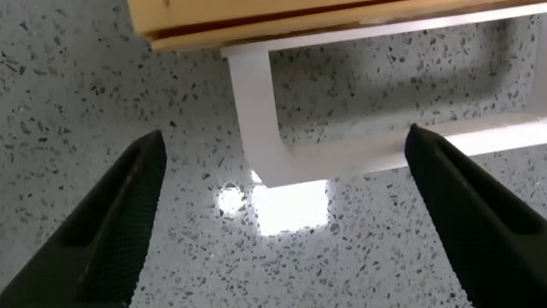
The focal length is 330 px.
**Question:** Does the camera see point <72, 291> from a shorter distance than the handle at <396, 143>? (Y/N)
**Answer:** Y.

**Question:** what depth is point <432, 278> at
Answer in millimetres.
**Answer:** Roughly 205 mm.

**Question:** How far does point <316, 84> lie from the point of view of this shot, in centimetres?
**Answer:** Roughly 16.1 cm.

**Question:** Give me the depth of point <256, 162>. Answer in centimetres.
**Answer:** Roughly 12.4 cm.

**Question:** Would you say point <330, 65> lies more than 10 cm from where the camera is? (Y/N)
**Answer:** Y.

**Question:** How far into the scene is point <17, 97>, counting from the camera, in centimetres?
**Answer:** Roughly 14.4 cm.

